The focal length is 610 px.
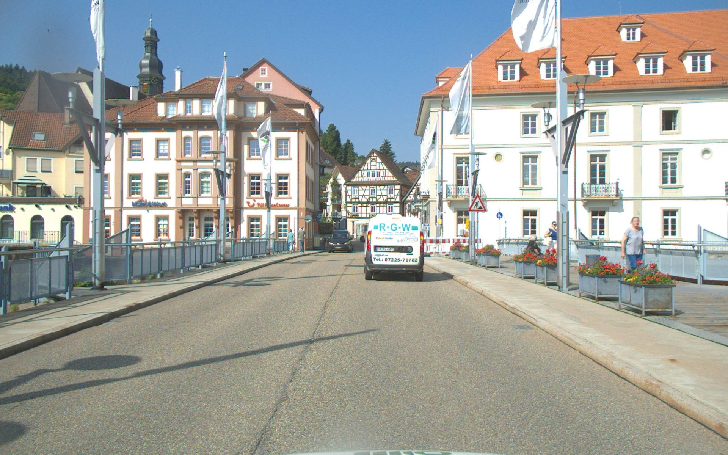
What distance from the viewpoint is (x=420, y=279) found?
18296 mm

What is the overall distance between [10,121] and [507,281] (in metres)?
68.4

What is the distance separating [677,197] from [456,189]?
1443 centimetres

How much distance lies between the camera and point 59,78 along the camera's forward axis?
12.9 m

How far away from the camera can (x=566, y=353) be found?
7665mm

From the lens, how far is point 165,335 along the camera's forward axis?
866cm

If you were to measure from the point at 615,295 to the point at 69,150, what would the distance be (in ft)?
217

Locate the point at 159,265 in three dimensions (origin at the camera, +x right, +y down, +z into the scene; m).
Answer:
(-6.17, 1.18, 17.99)

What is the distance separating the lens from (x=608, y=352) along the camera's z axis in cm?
715

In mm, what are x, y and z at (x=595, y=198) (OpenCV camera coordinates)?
(15038, -1621, 40830)

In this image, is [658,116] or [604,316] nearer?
[604,316]

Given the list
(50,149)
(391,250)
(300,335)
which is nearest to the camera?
(300,335)

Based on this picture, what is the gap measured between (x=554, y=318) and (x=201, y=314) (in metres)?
6.05

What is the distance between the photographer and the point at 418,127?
5389 centimetres

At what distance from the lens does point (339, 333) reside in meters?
8.84

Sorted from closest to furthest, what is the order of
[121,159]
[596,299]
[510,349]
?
1. [510,349]
2. [596,299]
3. [121,159]

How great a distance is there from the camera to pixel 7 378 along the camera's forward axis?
6371 mm

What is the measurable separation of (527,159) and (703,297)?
30549 millimetres

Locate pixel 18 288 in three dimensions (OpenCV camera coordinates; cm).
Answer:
(-614, 108, 1068)

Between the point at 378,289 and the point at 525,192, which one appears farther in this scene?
the point at 525,192

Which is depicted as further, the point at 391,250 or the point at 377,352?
the point at 391,250

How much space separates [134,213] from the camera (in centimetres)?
5353

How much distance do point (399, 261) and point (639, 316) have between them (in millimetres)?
8419
